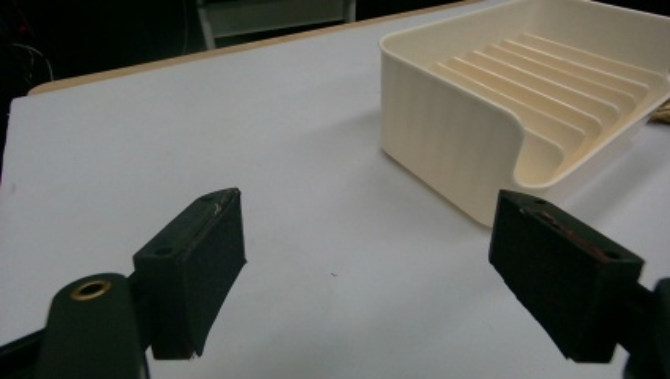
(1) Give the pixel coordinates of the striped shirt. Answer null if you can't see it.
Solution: null
